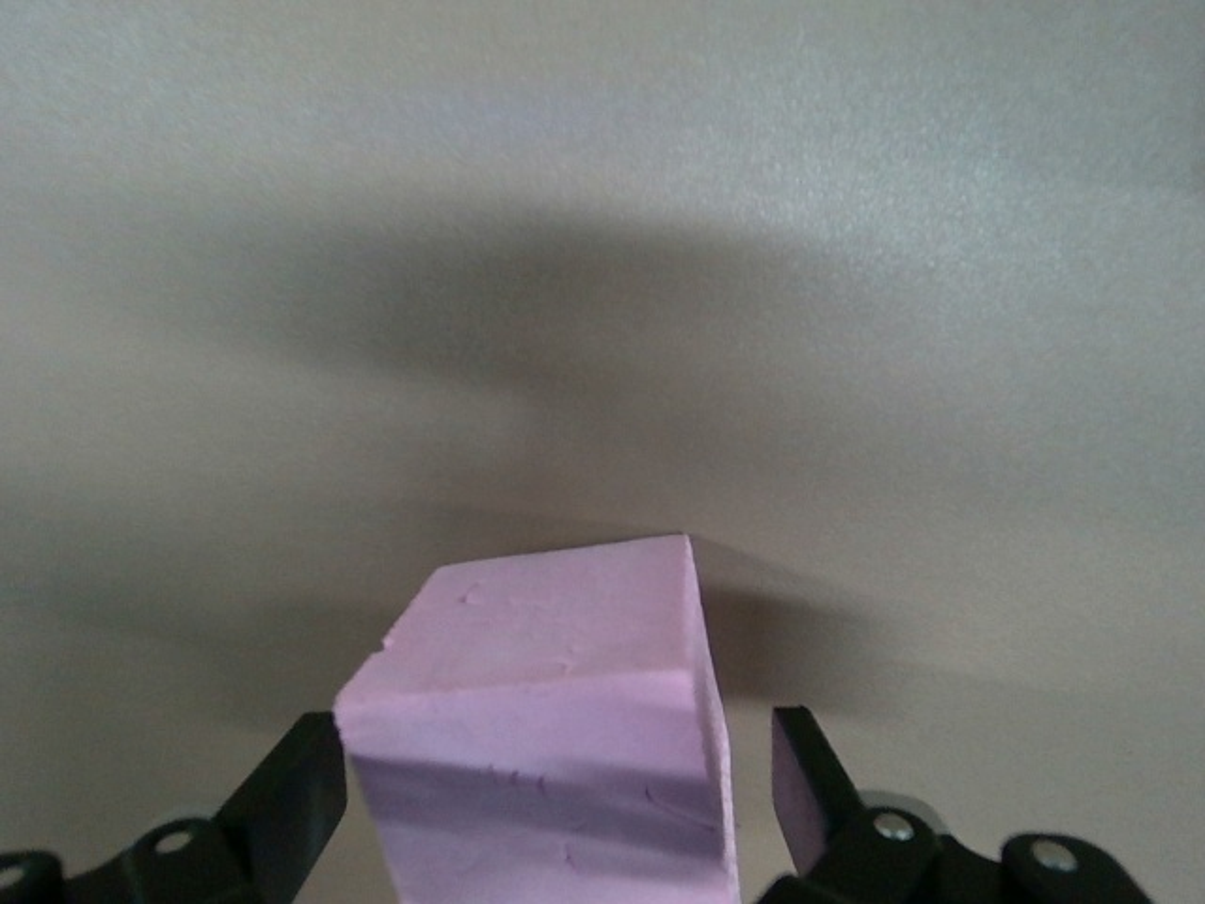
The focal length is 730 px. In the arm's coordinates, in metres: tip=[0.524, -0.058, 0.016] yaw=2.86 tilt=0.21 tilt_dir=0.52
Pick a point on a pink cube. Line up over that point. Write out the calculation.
Pink cube: at (545, 744)
Spot straight below the gripper: (559, 720)
Offset right in the image ~ 0.007 m
Offset up in the image ~ 0.024 m (measured in the arm's xy plane; from this camera angle, the point appears below the landing spot)
Image right, in the arm's axes = (cos(yaw), sin(yaw)) = (cos(2.86), sin(2.86)) = (-0.961, 0.278)
Image up, in the arm's axes = (-sin(yaw), cos(yaw)) = (-0.278, -0.961)
Move = offset right * image right + offset up * image up = 0.007 * (-0.961, 0.278) + 0.024 * (-0.278, -0.961) = (-0.013, -0.021) m
New position = tip + move = (0.524, -0.058) + (-0.013, -0.021) = (0.511, -0.079) m
Distance to move = sqrt((-0.013)**2 + (-0.021)**2) = 0.025 m
Already lined up (within 0.02 m)? 0.025 >= 0.02, so no
